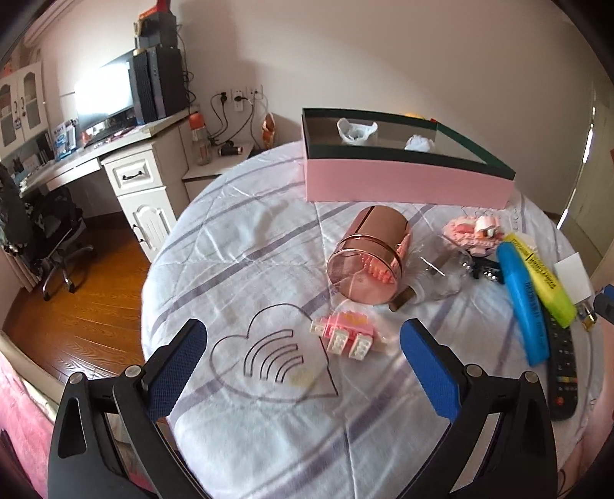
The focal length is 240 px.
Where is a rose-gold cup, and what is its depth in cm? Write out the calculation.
Pixel: (365, 264)
Edge pixels: (336, 246), (403, 261)
Apparent size = sqrt((403 - 336)^2 + (261 - 246)^2) = 69 px
True size ≈ 4.0 cm
Distance = focal length * true size / apparent size = 240 * 4.0 / 69 = 13.9 cm
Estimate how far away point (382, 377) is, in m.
0.10
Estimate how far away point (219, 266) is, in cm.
16.5
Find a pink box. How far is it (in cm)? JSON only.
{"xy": [463, 174], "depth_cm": 20.8}
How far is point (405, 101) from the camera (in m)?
1.06
